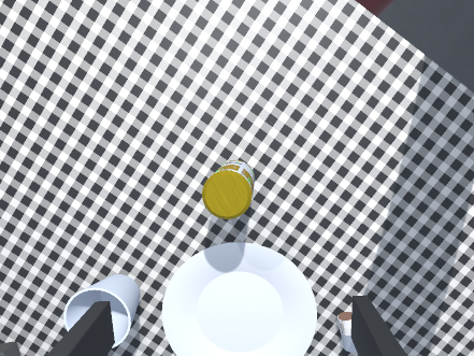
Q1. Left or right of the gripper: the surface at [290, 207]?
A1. Right

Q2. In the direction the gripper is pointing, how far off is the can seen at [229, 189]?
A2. Approx. 26.4 cm

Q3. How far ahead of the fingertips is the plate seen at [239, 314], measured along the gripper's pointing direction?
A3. Approx. 38.3 cm

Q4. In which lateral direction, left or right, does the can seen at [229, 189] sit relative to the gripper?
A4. Left

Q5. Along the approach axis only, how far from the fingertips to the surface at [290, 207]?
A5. Approx. 39.4 cm

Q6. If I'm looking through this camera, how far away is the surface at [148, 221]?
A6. Approx. 53.0 cm

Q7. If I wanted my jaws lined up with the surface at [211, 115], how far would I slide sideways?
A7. 5.4 cm left

